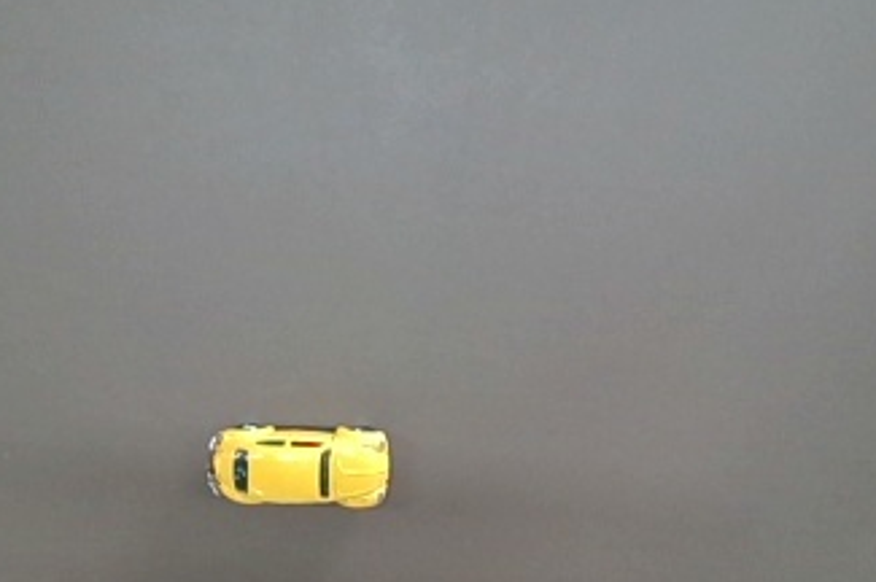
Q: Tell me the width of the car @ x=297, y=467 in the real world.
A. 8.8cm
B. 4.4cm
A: B
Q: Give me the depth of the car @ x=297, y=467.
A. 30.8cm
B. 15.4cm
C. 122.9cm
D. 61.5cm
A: D
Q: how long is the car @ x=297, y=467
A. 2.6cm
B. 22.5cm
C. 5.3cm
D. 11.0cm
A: D
